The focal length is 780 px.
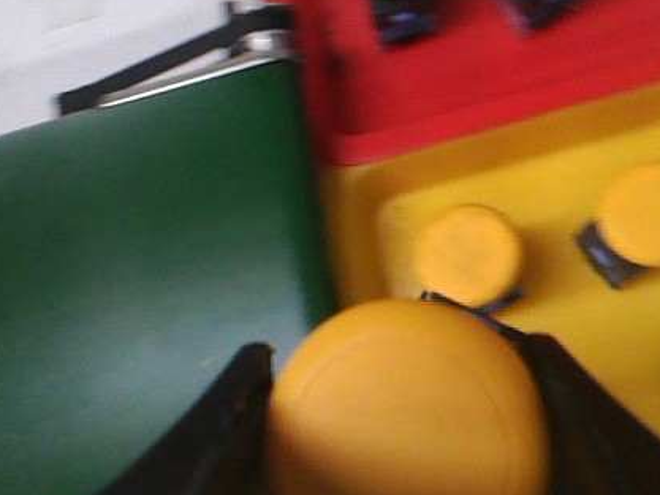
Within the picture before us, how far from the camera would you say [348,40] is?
0.380 meters

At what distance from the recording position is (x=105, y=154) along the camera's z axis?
1.055 ft

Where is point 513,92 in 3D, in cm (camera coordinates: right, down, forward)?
(8.7, -7.3, 35.9)

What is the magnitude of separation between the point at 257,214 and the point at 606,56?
0.182 meters

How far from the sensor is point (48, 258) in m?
0.319

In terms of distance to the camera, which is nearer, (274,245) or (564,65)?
(274,245)

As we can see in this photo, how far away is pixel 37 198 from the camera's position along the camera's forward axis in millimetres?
325

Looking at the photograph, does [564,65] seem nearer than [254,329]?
No

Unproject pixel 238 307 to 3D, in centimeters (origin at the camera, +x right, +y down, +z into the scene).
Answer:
(-3.4, 2.2, 29.9)

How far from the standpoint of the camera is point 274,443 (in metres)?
0.098

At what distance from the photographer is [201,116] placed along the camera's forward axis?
31.5 centimetres

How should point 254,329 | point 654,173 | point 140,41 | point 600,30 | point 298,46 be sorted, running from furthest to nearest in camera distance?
point 140,41 > point 600,30 > point 298,46 > point 254,329 > point 654,173

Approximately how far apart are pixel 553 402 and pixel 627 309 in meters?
0.260

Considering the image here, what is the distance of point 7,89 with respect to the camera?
1.382 ft

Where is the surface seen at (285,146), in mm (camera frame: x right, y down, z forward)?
(-17, -40, 306)

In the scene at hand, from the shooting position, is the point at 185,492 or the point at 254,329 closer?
the point at 185,492

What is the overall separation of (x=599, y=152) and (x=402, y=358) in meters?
0.281

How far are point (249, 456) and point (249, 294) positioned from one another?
0.203 m

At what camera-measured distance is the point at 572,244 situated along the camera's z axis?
1.125ft

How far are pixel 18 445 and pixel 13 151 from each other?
0.116 m

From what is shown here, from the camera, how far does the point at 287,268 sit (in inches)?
11.71

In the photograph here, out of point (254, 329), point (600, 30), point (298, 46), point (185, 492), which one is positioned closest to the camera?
point (185, 492)
